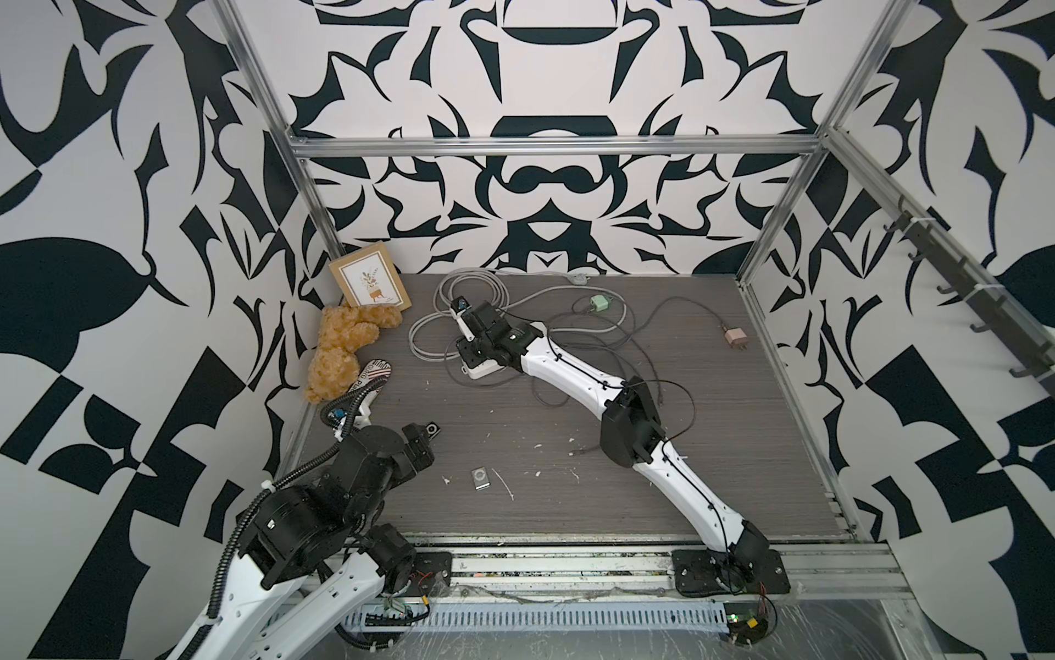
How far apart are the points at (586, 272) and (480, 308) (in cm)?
53.9
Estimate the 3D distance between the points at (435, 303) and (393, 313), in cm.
12.0
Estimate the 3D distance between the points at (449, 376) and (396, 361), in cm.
20.7
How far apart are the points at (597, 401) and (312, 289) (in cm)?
82.3
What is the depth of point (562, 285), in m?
1.195
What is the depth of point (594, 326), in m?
1.119
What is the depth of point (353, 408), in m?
0.477
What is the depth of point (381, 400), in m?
0.979
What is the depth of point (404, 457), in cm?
49.3
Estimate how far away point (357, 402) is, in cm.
47.6
